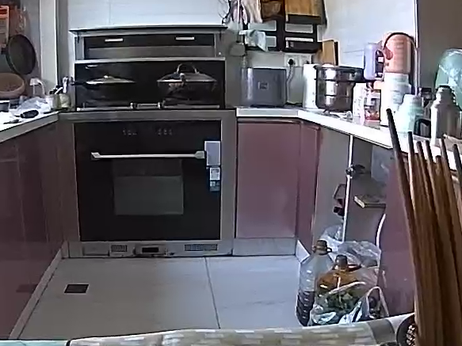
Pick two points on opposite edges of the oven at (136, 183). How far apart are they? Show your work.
Real size ≈ 82.1 cm
Edges: (75, 183), (234, 183)
Size in the image = 234 − 75 = 159 px
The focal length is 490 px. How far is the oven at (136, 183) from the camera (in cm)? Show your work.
Depth = focal length × real size ÷ size in the image = 490 × 82.1 ÷ 159 = 253.0 cm
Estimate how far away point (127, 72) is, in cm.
265.3
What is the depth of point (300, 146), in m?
2.46
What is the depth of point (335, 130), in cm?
195.0
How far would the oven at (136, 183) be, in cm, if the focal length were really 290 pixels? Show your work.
Depth = focal length × real size ÷ size in the image = 290 × 82.1 ÷ 159 = 149.7 cm
